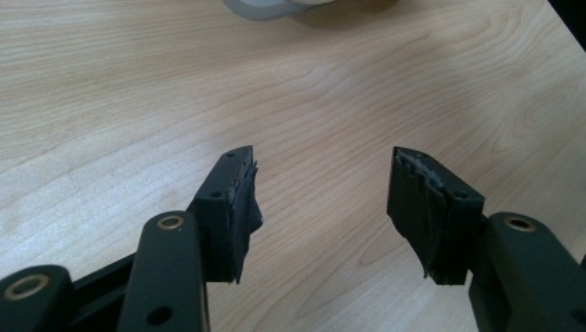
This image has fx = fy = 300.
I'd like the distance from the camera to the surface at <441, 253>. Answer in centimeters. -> About 7.6 centimeters.
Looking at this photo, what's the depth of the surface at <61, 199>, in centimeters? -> About 13.2 centimeters.
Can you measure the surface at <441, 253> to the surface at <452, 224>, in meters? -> About 0.009 meters.
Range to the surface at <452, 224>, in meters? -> About 0.073 meters.
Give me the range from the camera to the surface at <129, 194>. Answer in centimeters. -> About 14.4 centimeters.
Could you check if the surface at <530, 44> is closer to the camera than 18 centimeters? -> No.
